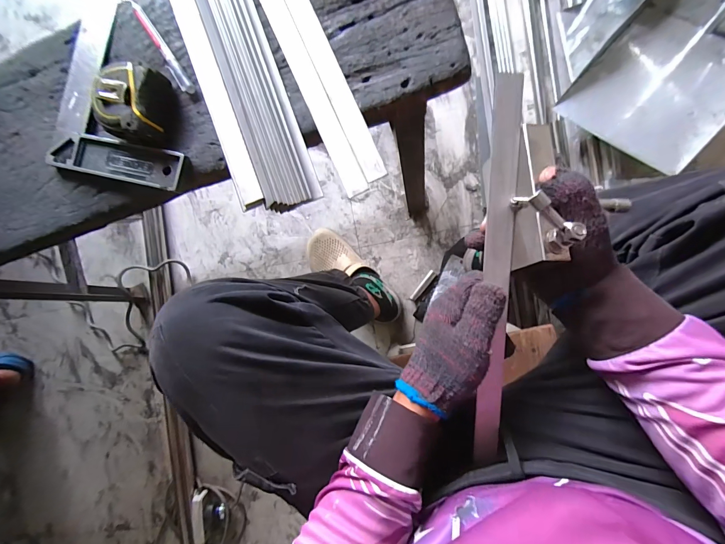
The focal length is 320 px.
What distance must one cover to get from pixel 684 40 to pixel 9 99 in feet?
3.73

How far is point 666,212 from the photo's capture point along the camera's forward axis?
32.3 cm

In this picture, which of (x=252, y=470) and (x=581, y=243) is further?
(x=252, y=470)

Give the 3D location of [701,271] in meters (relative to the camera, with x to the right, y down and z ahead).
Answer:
(0.295, 0.000, 0.281)

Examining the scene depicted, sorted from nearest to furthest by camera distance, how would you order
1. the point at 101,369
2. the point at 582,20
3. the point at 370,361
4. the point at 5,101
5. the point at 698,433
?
the point at 698,433
the point at 370,361
the point at 5,101
the point at 582,20
the point at 101,369

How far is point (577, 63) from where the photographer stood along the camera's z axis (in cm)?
65.3

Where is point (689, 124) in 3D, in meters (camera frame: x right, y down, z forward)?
(0.588, -0.265, 0.580)

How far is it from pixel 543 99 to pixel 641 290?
587 mm

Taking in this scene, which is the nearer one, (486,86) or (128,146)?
(128,146)

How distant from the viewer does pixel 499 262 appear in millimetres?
296

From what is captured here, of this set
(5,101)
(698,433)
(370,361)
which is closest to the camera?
(698,433)

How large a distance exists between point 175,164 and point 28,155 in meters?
0.20

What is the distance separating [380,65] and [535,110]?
50.2cm

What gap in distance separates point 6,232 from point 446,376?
563 millimetres

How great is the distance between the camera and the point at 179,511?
0.80 m

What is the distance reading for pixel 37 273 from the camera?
0.83 metres

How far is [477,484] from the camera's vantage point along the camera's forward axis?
0.955 ft

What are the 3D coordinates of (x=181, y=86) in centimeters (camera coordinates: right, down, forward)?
(-21.2, -21.8, 37.9)

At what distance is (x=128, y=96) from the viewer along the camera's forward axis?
353 mm

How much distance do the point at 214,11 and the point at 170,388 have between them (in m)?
0.41

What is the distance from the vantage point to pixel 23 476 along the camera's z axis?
854mm

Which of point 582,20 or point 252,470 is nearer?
point 252,470

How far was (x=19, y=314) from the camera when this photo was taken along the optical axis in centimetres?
85.9
